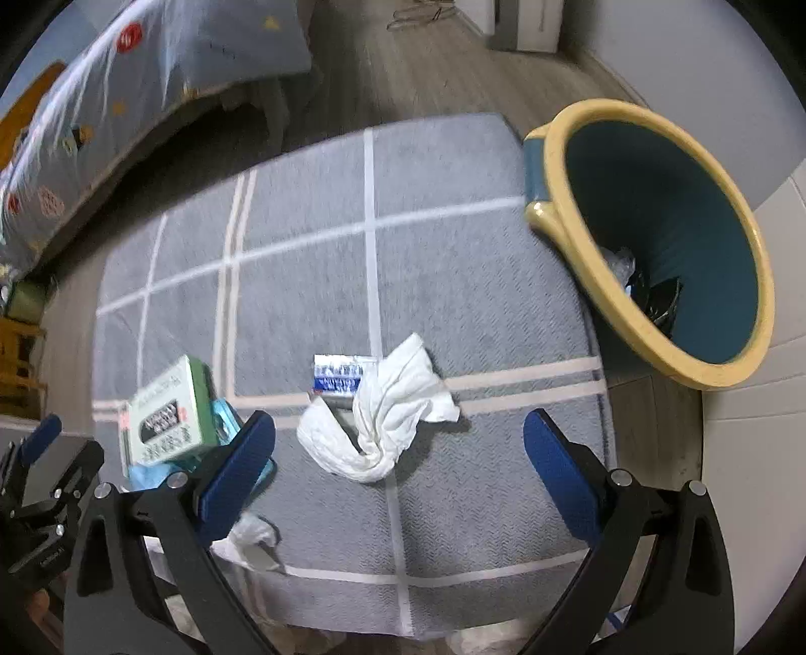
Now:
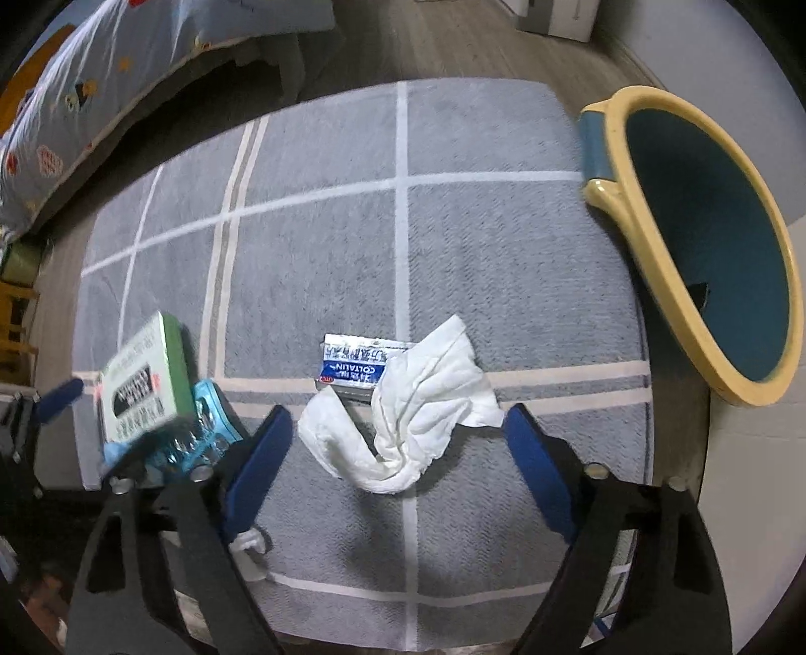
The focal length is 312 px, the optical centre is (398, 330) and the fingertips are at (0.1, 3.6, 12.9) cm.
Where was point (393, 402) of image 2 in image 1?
[368, 406]
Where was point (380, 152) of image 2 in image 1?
[351, 199]
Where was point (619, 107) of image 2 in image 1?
[559, 128]
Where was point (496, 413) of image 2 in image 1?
[454, 410]
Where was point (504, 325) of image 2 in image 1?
[459, 338]
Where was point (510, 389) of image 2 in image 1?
[467, 391]
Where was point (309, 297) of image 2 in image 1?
[301, 327]
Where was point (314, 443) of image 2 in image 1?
[310, 445]
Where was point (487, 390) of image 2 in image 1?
[444, 391]
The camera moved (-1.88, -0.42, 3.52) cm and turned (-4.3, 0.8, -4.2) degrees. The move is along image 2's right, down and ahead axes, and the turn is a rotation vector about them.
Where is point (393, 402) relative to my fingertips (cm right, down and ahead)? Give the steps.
Same point in image 1: (368, 406)
Lens distortion: small
Without the rotation = (368, 406) rotated by (4.3, -0.8, 4.2) degrees = (360, 379)
Shift in x = 360 - 393 = -33 px
Pixels from centre = 360 - 398 = -38 px
Depth = (focal length * move right - pixels from centre * move ahead) / shift = (312 * (-1.88) - (-38) * 3.52) / (-33) = (-586.56 - (-133.76)) / (-33) = -452.8 / (-33) = 13.7 cm
Right of the camera = (x - centre x) * depth / focal length = (393 - 398) * 13.7 / 312 = -0.2 cm
Down from the camera = (y - centre y) * depth / focal length = (402 - 330) * 13.7 / 312 = 3.2 cm
From the fingertips = (right, down, depth) - fingertips = (-0.2, 3.2, 13.7) - (0.1, 3.6, 12.9) = (-0.3, -0.4, 0.8) cm
If I closed now, would that point be between the fingertips? maybe
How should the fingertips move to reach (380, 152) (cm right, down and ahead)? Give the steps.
Same point in image 1: (351, 199)
Lens distortion: large, but it mostly cancels out here
Without the rotation = (351, 199) rotated by (4.3, -0.8, 4.2) degrees = (356, 167)
Shift in x = 356 - 380 = -24 px
Pixels from centre = 356 - 398 = -42 px
Depth = (focal length * move right - pixels from centre * move ahead) / shift = (312 * (-1.88) - (-42) * 3.52) / (-24) = (-586.56 - (-147.84)) / (-24) = -438.72 / (-24) = 18.3 cm
Right of the camera: about -1.2 cm
Down from the camera: about -11.8 cm
From the fingertips = (right, down, depth) - fingertips = (-1.2, -11.8, 18.3) - (0.1, 3.6, 12.9) = (-1.3, -15.4, 5.4) cm
If I closed now, would that point be between the fingertips? no
